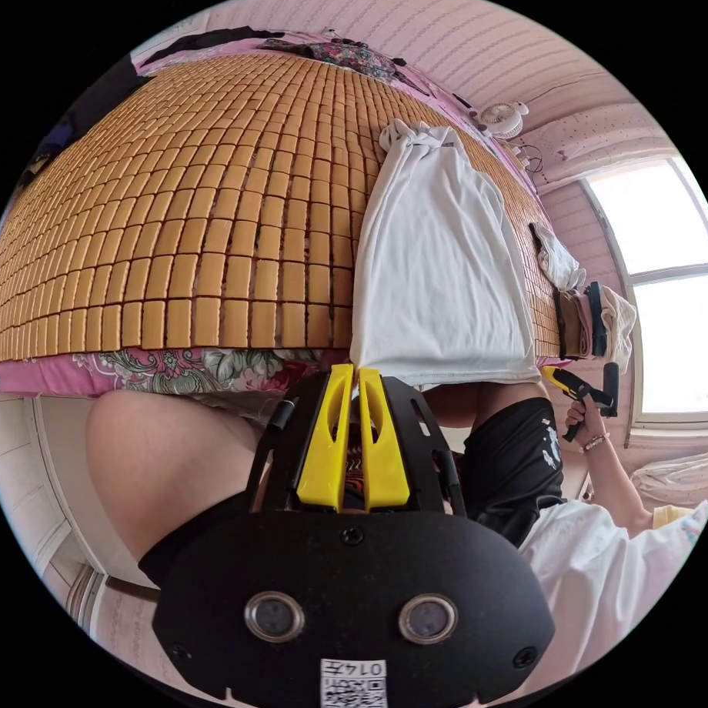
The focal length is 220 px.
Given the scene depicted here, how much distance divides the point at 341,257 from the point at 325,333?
0.245 feet

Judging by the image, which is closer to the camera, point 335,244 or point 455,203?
point 335,244

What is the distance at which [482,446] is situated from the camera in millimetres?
296

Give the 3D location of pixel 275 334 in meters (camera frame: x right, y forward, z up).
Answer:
(-0.061, 0.163, 0.016)

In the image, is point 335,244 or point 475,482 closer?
point 335,244

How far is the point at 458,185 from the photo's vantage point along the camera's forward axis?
257 mm

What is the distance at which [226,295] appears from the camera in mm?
147

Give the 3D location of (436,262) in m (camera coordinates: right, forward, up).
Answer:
(0.098, 0.235, 0.111)

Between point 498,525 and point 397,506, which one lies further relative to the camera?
point 498,525

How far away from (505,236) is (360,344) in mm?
386

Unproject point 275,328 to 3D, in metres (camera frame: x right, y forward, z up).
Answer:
(-0.061, 0.163, 0.020)

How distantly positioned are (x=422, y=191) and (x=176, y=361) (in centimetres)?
34.3

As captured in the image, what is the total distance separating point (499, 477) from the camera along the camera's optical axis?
234 mm

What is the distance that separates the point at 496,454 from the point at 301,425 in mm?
326

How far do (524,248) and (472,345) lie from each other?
438mm

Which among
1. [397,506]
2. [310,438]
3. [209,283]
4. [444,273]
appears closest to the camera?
[397,506]

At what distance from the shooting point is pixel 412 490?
5.9 centimetres

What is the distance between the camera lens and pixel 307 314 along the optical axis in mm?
174

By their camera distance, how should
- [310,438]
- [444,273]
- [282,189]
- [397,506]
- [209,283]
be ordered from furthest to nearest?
[444,273] > [282,189] > [209,283] > [310,438] > [397,506]

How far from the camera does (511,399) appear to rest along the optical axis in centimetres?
31.8

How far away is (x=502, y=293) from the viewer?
29.9cm

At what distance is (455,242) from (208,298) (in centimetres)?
29.0

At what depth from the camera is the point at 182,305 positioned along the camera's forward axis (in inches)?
5.14
